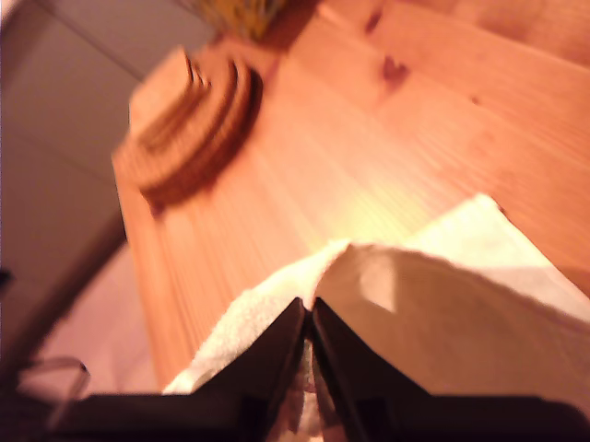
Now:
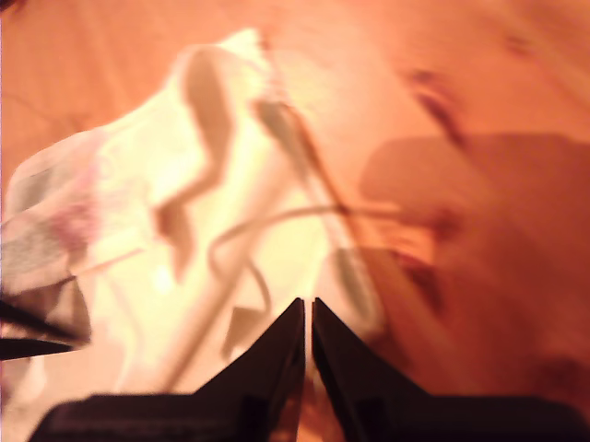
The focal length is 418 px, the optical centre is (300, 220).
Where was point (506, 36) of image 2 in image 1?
out of view
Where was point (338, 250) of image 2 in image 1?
out of view
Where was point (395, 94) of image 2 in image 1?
out of view
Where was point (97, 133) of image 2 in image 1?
hidden
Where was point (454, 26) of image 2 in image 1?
out of view
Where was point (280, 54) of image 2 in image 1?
[528, 217]
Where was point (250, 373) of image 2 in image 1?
on the gripper
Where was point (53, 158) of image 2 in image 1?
hidden
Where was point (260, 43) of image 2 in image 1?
[497, 209]
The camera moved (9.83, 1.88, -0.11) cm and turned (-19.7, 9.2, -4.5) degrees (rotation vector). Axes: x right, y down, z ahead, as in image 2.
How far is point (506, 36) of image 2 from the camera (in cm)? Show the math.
Same point in image 1: out of view, so can't triangulate
Estimated depth ≈ 17.7 cm
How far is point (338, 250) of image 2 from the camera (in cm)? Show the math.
Same point in image 1: out of view, so can't triangulate
Estimated depth ≈ 19.2 cm
